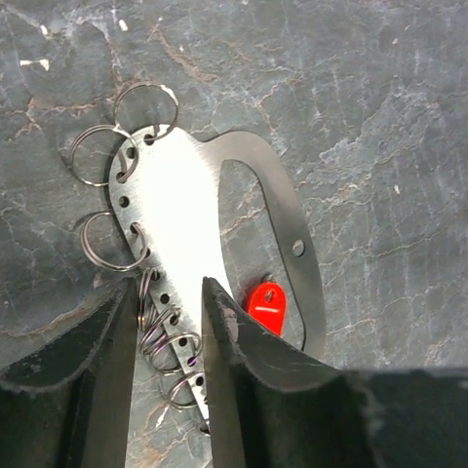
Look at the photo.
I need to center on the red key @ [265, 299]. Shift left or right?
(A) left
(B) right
B
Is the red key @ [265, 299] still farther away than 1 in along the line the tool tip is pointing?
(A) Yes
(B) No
B
